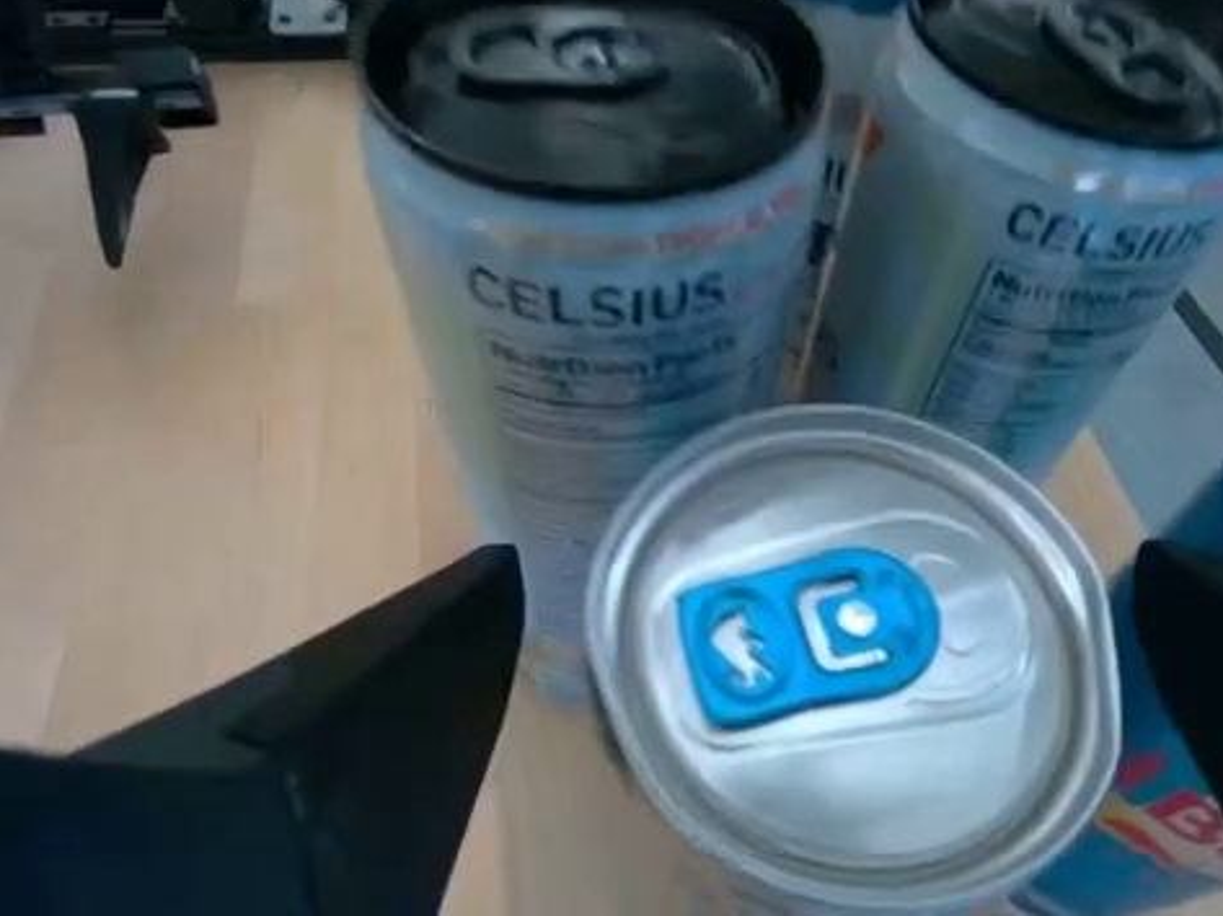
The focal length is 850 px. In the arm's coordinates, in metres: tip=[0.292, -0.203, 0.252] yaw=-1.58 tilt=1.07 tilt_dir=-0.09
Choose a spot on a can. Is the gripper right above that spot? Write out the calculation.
Can: pixel (851, 643)
Spot straight below the gripper: (820, 591)
Gap right in the picture ≈ -0.003 m
Gap up in the picture ≈ -0.018 m
Picture right, in the arm's axes = (cos(yaw), sin(yaw)) = (cos(-1.58), sin(-1.58)) = (-0.009, -1.000)
Picture up, in the arm's axes = (-sin(yaw), cos(yaw)) = (1.000, -0.009)
Move = gap right × picture right + gap up × picture up = -0.003 × (-0.009, -1.000) + (-0.018) × (1.000, -0.009) = (-0.018, 0.003) m
New position = tip + move = (0.292, -0.203) + (-0.018, 0.003) = (0.274, -0.200) m
Distance to move = √((-0.018)² + 0.003²) = 0.018 m
Lined up (within 0.02 m)? 0.018 < 0.02, so yes
